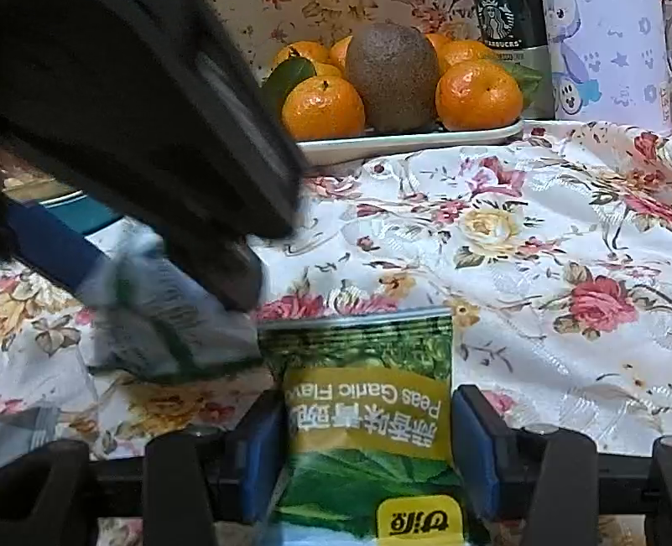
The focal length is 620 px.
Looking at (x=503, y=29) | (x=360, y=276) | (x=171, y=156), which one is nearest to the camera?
(x=171, y=156)

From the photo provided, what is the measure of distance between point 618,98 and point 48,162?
26.6cm

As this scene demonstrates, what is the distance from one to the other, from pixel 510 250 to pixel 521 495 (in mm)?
155

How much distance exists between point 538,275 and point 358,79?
0.499 ft

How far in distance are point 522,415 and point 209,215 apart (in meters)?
0.10

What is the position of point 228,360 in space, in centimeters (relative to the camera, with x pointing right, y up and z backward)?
(-3.2, -2.6, -18.5)

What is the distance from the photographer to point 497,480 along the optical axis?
0.272 feet

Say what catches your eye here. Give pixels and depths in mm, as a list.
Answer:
- dark can (508, 29): 329 mm

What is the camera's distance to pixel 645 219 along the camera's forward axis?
224mm

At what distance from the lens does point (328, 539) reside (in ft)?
0.36

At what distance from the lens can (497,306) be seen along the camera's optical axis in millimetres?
203

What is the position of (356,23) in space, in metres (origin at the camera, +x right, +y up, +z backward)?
(0.012, 0.168, -0.397)

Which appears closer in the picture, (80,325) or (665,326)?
(665,326)

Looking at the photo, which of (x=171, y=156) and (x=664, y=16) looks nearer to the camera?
(x=171, y=156)

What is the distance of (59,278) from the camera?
7.23 inches

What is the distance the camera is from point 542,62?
0.33 m

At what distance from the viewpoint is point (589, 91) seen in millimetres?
285

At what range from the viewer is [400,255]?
0.753 ft
